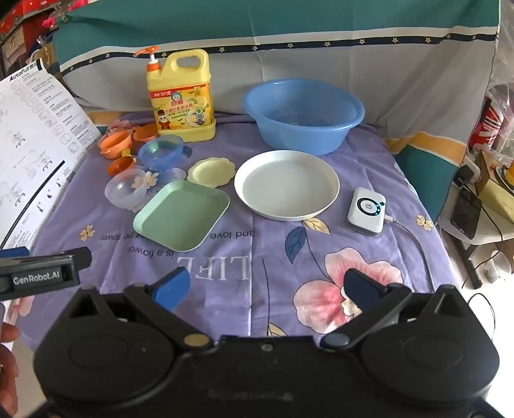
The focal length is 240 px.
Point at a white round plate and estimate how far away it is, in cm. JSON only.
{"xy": [289, 186], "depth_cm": 43.7}
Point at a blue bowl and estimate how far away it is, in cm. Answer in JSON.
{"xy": [309, 116], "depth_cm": 61.2}
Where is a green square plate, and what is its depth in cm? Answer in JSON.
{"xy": [181, 215], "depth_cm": 39.0}
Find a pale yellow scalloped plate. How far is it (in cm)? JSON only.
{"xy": [215, 171], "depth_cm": 47.1}
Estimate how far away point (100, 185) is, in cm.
45.3
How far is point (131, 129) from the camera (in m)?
0.60
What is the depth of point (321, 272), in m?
0.32
